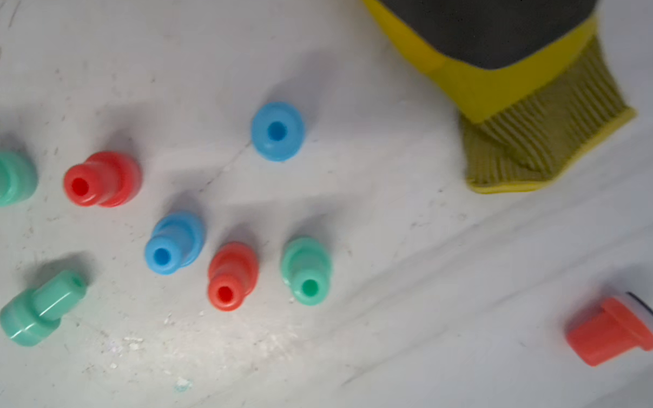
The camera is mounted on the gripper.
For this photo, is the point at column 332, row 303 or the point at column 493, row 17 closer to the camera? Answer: The point at column 493, row 17.
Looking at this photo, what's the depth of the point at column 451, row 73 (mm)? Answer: 179mm.
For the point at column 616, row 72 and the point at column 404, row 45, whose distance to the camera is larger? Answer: The point at column 616, row 72.
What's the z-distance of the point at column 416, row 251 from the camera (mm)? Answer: 206mm.
